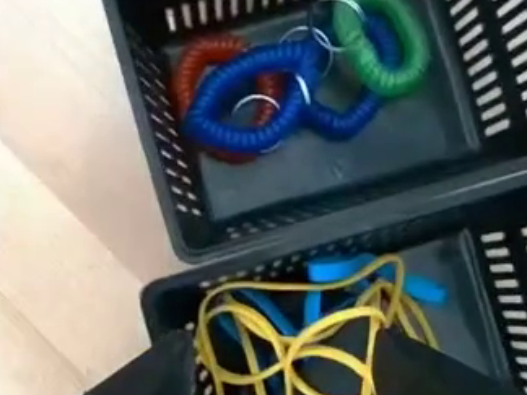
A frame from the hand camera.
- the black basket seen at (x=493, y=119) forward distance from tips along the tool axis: 138 millimetres
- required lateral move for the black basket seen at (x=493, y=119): right
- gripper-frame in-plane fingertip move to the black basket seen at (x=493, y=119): right 98 millimetres, up 34 millimetres
